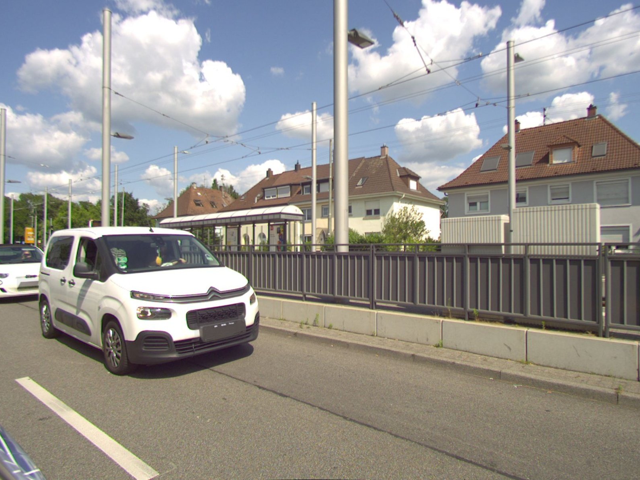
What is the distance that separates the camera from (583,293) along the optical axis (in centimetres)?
424

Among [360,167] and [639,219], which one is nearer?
[639,219]

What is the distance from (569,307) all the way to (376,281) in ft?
8.06

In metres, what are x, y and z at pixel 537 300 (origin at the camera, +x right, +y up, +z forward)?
(2.46, -0.67, 4.56)

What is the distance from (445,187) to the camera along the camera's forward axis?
3189cm

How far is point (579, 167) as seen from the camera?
87.8 feet

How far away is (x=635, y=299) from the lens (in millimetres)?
3996

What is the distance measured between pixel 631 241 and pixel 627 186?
2636 cm

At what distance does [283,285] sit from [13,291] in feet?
25.9

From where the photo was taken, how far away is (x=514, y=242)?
4.67 metres

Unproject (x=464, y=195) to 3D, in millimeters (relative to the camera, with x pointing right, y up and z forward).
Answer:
(11252, 3375, 31209)

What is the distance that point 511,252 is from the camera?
187 inches

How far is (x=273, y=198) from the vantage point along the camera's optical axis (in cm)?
4995

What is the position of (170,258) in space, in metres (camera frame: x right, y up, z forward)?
(-2.49, -0.29, 6.62)

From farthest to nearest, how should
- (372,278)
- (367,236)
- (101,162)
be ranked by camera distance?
(367,236) > (101,162) > (372,278)

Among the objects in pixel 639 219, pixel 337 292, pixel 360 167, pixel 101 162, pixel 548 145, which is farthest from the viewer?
pixel 360 167

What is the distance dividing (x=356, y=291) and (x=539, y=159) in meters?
28.7

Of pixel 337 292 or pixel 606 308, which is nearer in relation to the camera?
pixel 606 308

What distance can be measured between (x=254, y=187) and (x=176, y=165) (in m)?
22.8

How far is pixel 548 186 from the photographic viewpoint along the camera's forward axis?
27509 mm

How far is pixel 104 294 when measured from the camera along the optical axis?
15.1ft

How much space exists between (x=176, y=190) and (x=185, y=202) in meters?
32.0

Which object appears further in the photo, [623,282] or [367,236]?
[367,236]
